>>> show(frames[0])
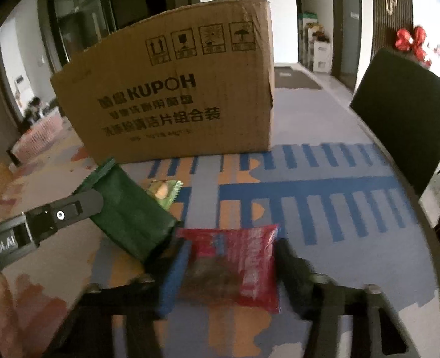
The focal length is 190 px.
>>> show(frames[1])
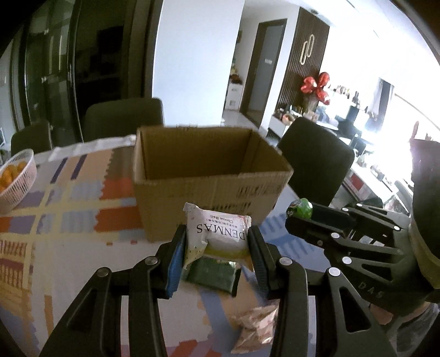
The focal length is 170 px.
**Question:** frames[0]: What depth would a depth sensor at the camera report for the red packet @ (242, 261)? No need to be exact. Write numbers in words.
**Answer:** ten centimetres

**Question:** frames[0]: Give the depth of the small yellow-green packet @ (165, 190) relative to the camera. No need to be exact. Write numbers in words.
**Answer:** sixteen centimetres

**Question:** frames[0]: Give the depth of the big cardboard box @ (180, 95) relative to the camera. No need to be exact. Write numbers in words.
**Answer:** fifteen centimetres

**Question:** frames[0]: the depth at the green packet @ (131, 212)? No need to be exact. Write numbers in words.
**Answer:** thirteen centimetres

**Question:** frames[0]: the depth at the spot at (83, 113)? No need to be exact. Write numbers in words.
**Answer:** sixteen centimetres

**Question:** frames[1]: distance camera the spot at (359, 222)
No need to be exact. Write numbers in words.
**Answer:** twelve centimetres

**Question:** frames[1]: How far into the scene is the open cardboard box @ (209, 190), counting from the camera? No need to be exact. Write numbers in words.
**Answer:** twenty-two centimetres

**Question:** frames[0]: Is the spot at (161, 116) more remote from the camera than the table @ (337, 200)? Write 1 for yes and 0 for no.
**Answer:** 1

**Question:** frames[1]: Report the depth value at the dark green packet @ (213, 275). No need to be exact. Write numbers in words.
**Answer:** twenty-four centimetres

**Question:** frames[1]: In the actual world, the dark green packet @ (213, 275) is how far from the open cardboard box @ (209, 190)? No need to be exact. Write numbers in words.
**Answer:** fourteen centimetres

